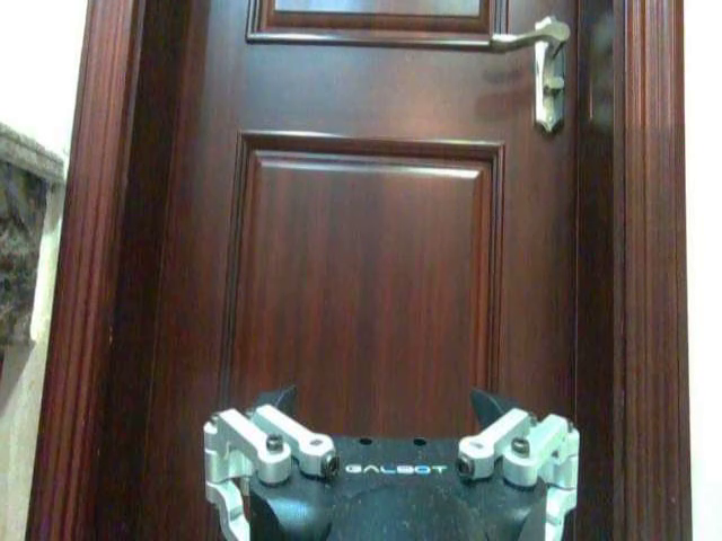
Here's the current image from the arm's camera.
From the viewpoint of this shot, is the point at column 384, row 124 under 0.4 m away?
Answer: no
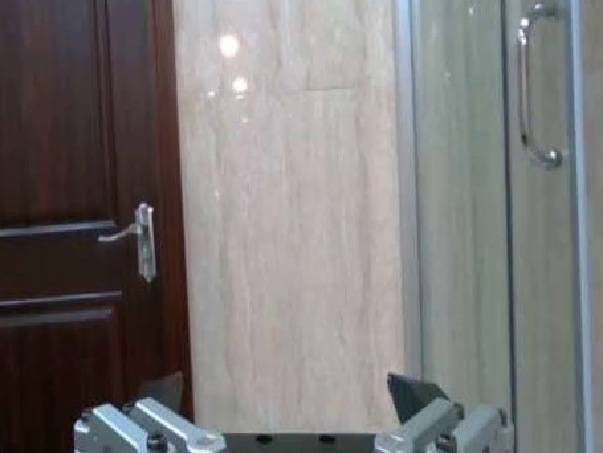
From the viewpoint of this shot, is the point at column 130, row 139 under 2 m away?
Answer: yes
